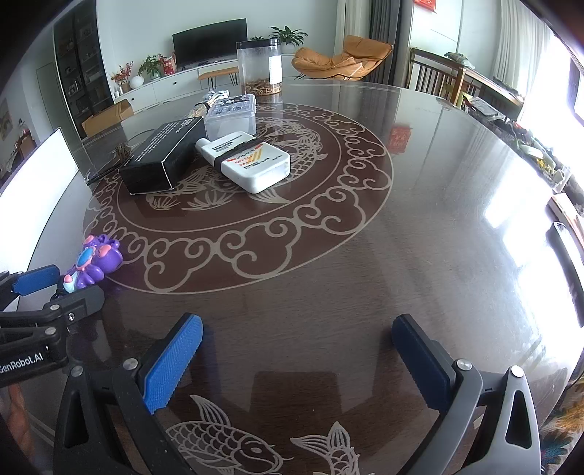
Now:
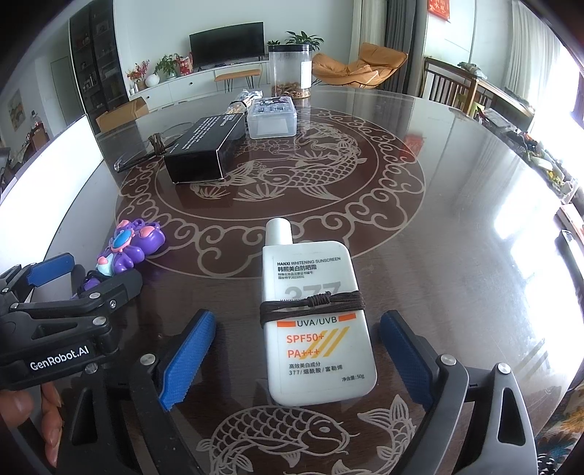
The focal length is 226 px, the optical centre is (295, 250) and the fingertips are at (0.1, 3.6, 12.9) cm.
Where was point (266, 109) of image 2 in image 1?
[224, 109]
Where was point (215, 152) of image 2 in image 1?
[161, 164]
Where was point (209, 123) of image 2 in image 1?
[167, 130]
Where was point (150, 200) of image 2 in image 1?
[111, 213]
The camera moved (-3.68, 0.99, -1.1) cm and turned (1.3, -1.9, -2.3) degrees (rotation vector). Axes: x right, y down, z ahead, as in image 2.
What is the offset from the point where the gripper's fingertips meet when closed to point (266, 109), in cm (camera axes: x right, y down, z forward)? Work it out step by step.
Same point in image 1: (224, 109)
Lens distortion: too large to triangulate
Estimated depth ≈ 25.4 cm
Right of the camera ≈ -3.8 cm
Down from the camera ≈ -18.6 cm
From the fingertips = (right, down, depth) − fingertips = (-3.8, -18.6, 25.4) − (0.1, 3.6, 12.9) = (-3.9, -22.2, 12.5) cm
Between the fingers? no
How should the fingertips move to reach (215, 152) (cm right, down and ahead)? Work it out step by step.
Same point in image 1: (161, 164)
Lens distortion: too large to triangulate
Estimated depth ≈ 18.3 cm
Right of the camera ≈ -7.2 cm
Down from the camera ≈ -8.9 cm
From the fingertips = (right, down, depth) − fingertips = (-7.2, -8.9, 18.3) − (0.1, 3.6, 12.9) = (-7.3, -12.5, 5.4) cm
Between the fingers? no
